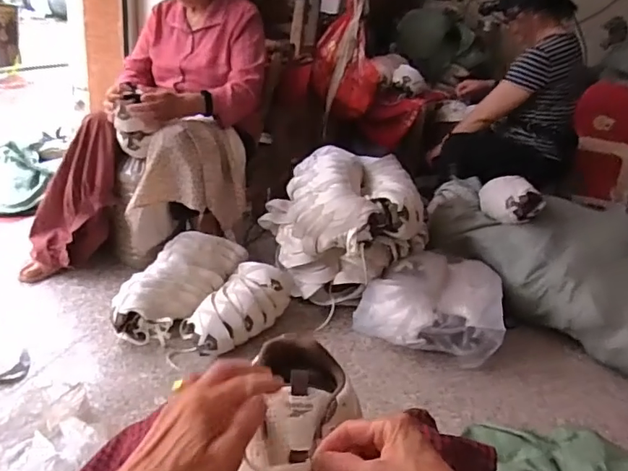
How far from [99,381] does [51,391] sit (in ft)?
0.304

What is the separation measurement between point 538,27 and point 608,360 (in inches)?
44.09

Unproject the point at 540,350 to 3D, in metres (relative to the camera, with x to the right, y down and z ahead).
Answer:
(0.598, 0.304, 1.339)

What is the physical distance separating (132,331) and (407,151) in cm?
128.7

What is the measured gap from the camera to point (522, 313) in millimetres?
1384

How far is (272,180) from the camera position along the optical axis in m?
1.848

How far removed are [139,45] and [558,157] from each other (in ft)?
4.812

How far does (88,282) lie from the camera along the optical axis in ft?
4.585

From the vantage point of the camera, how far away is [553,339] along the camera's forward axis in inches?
53.10

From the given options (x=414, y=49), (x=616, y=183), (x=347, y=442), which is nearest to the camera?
(x=347, y=442)

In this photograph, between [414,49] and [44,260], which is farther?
[414,49]

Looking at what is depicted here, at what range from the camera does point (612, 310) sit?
1351 mm

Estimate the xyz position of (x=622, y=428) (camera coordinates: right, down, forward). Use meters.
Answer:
(0.708, 0.442, 1.166)

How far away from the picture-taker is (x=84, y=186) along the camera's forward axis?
138.0cm

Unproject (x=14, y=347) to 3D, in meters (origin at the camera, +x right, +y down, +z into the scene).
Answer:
(-0.676, 0.252, 1.145)

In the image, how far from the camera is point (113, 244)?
149.2 centimetres

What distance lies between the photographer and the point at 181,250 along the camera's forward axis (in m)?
1.339

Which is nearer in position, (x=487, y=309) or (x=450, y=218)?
(x=487, y=309)

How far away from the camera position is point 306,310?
1.385 metres

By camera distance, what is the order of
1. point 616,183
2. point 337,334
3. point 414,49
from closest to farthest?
point 337,334 → point 616,183 → point 414,49

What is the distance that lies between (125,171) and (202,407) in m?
1.151

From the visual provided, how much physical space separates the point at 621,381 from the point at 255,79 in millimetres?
1253

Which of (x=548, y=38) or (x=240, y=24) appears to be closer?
(x=240, y=24)
